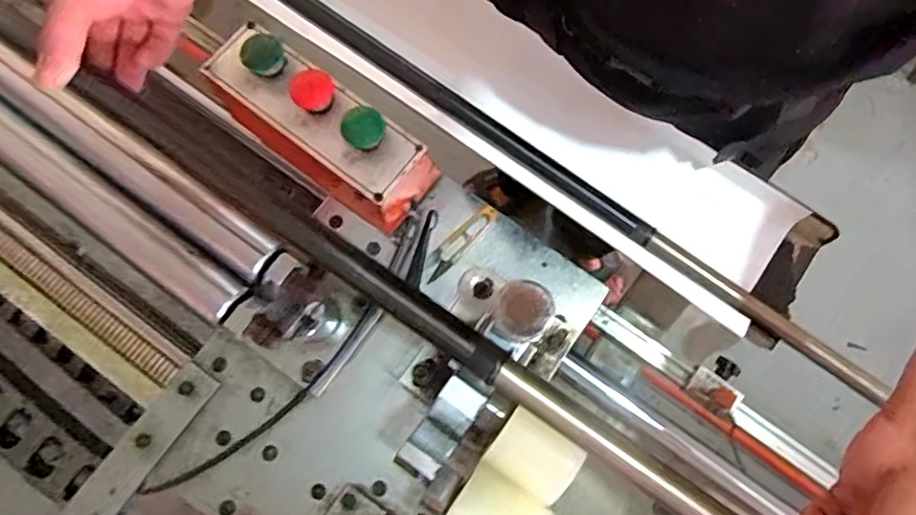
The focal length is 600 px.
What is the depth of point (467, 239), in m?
0.617
